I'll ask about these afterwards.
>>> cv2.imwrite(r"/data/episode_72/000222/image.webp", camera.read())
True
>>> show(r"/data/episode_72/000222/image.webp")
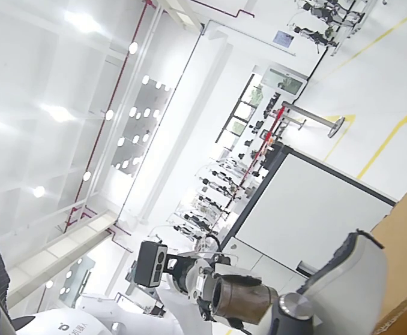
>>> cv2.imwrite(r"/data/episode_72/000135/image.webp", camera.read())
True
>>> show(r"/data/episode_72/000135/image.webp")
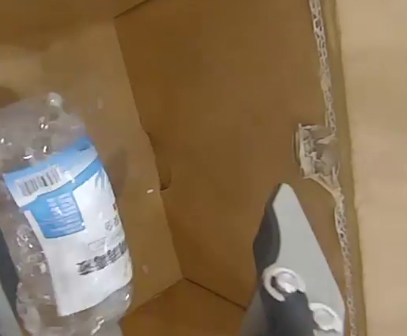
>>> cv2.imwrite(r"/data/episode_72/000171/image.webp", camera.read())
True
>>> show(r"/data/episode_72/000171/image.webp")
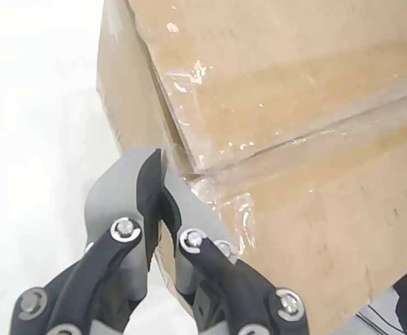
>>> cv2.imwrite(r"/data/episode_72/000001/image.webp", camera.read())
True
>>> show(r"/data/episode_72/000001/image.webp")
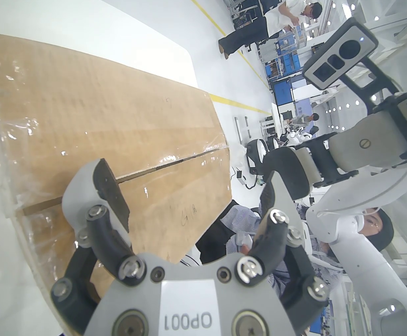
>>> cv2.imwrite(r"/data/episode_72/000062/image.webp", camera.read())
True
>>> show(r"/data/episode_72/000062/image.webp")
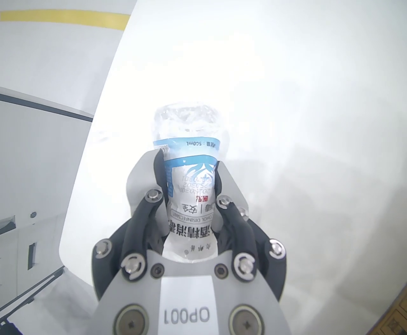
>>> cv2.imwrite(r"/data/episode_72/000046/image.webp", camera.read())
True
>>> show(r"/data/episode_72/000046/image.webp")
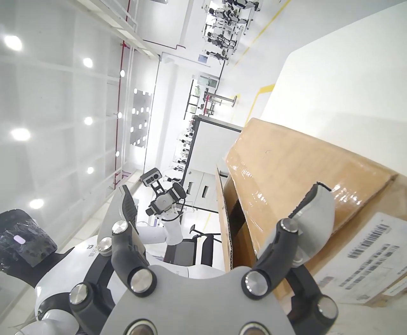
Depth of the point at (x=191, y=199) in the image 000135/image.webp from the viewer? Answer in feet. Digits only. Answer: 0.9
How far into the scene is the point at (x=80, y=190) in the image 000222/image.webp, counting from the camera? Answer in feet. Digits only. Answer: 17.2
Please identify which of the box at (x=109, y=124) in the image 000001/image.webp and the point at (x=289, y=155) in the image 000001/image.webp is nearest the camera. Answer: box at (x=109, y=124) in the image 000001/image.webp
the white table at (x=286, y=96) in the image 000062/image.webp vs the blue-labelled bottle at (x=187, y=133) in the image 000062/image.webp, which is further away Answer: white table
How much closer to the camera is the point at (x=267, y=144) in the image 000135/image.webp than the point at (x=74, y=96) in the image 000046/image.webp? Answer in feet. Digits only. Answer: 10.1
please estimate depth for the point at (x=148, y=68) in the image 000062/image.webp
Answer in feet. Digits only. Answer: 0.6
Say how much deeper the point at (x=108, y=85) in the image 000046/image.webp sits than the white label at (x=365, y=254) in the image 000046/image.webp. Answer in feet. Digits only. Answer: 13.4
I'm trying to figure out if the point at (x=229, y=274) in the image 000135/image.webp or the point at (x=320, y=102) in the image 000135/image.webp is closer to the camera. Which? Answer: point at (x=320, y=102) in the image 000135/image.webp
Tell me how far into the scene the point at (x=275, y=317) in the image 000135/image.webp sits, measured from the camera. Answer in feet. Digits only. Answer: 0.3
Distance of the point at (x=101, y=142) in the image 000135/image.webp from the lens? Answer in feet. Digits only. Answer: 0.9
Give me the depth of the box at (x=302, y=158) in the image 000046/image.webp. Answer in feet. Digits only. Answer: 0.5
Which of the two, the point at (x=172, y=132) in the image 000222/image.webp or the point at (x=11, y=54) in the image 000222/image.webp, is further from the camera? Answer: point at (x=172, y=132) in the image 000222/image.webp
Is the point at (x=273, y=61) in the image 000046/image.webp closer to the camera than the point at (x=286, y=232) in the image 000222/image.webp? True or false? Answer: false
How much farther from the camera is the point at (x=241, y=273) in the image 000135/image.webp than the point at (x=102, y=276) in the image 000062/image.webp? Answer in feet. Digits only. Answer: 0.7
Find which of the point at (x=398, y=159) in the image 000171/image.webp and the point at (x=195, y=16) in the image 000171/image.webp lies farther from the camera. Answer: point at (x=398, y=159) in the image 000171/image.webp
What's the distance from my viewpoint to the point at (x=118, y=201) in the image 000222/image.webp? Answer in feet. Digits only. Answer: 20.7
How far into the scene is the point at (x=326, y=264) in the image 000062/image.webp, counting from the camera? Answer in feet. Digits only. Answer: 0.5
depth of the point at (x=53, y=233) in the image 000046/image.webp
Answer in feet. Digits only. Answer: 11.5
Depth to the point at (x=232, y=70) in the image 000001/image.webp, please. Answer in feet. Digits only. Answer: 10.7
